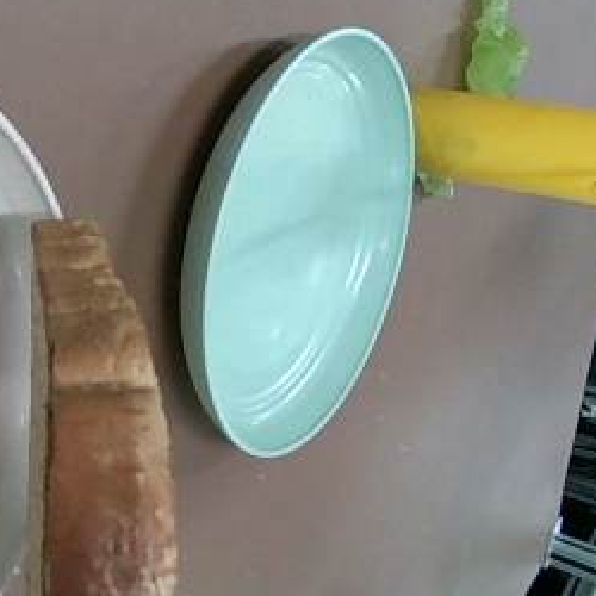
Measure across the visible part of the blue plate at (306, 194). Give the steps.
Physical span ≈ 19.7 cm
Edges: (249, 451), (343, 30)
Span in pixels = √((343 − 249)² + (451 − 30)²) = 431 px
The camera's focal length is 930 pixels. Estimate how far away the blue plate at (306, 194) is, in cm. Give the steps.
Distance from the camera = focal length × physical span ÷ span in pixels = 930 × 19.7 ÷ 431 = 42.5 cm
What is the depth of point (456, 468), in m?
0.849
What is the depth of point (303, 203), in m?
0.453
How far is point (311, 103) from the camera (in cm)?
42.9
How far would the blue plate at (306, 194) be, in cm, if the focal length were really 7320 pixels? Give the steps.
Distance from the camera = focal length × physical span ÷ span in pixels = 7320 × 19.7 ÷ 431 = 334.6 cm
